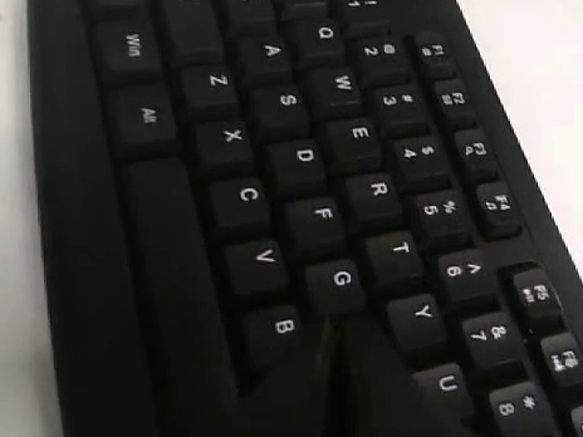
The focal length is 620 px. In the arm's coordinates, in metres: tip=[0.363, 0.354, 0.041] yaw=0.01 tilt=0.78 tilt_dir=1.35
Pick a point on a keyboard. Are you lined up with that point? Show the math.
Keyboard: at (275, 143)
Going straight down, the gripper lands at: (300, 411)
Offset right in the picture ≈ -0.009 m
Offset up in the picture ≈ 0.074 m
Picture right, in the arm's axes = (cos(yaw), sin(yaw)) = (cos(0.01), sin(0.01)) = (1.000, 0.010)
Picture up, in the arm's axes = (-sin(yaw), cos(yaw)) = (-0.010, 1.000)
Move = offset right × picture right + offset up × picture up = -0.009 × (1.000, 0.010) + 0.074 × (-0.010, 1.000) = (-0.010, 0.074) m
New position = tip + move = (0.363, 0.354) + (-0.010, 0.074) = (0.353, 0.428) m
Distance to move = √((-0.010)² + 0.074²) = 0.075 m
Lined up (within 0.02 m)? 0.075 ≥ 0.02, so no
